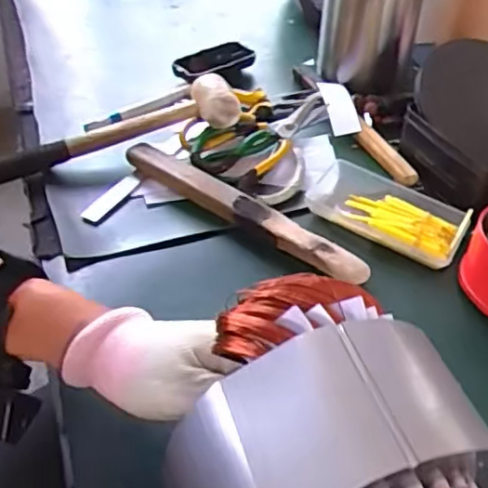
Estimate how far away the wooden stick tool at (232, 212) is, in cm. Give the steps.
Edges: (126, 149), (368, 278)
Real size across the view ~ 25.9 cm
Size in the image = sqrt((368 - 126)**2 + (278 - 149)**2) = 274 px
Focal length ~ 640 px
Depth = focal length * real size / size in the image = 640 * 25.9 / 274 = 60.5 cm
